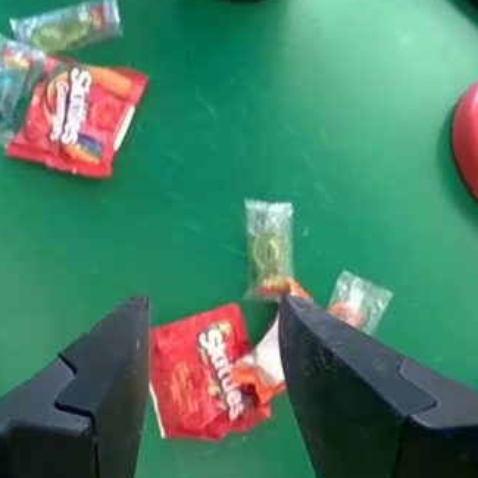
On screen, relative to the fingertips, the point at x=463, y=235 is higher.
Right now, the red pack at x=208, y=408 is 217mm from the gripper tips.
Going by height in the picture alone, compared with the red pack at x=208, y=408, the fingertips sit higher.
